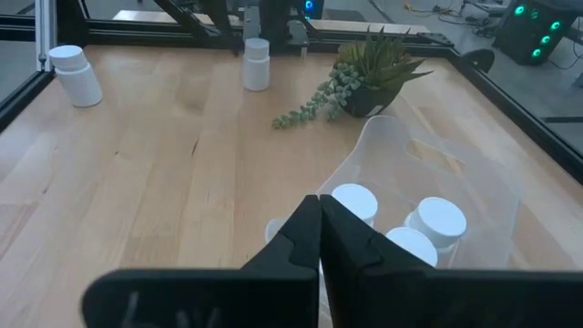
Distance (the spot at pixel (397,49), the spot at pixel (389,228)) (cm):
22.1
more distant of the spot at pixel (162,75) / the spot at pixel (469,27):
spot at pixel (469,27)
measured depth of the spot at pixel (562,91) (cm):
261.5
the spot at pixel (248,111)–the spot at pixel (519,120) distance (cm):
41.5
